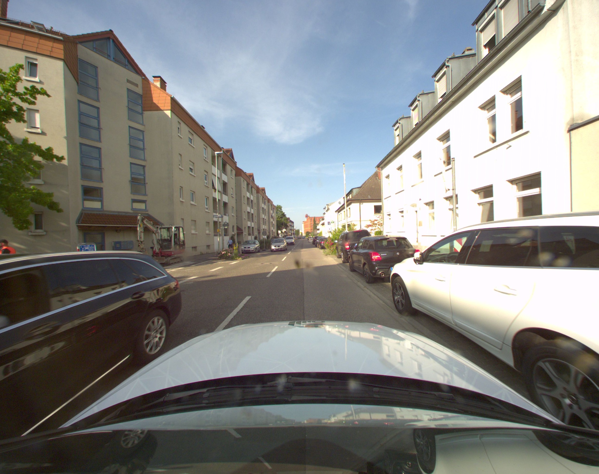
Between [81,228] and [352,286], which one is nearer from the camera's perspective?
[352,286]

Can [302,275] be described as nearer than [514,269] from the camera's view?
No

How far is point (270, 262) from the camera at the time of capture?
45.5ft

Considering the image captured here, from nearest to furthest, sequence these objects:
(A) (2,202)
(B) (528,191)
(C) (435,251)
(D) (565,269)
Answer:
1. (D) (565,269)
2. (C) (435,251)
3. (B) (528,191)
4. (A) (2,202)

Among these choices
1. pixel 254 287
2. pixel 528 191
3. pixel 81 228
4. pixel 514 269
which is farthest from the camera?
pixel 81 228

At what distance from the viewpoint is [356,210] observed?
35.2 meters

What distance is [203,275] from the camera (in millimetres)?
9412

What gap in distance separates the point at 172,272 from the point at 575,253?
15.1ft

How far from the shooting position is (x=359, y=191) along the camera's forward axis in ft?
119

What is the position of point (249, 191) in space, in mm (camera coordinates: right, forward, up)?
(-10743, 44376, 8572)

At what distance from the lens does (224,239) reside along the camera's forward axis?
2907 centimetres

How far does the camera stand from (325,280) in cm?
771

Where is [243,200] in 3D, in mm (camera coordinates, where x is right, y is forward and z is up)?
(-10606, 39611, 6057)

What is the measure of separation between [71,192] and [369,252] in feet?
56.8

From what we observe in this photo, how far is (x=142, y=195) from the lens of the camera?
705 inches

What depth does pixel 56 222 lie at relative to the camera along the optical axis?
12614 millimetres

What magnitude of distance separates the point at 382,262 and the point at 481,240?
435cm

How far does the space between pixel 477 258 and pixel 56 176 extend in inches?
756

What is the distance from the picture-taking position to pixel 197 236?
2205 centimetres

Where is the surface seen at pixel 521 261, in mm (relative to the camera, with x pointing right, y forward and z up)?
(1920, 1973, -223)

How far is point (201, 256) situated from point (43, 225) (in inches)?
368

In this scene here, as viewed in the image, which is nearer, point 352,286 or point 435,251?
point 435,251

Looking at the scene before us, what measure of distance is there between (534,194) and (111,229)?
2223cm
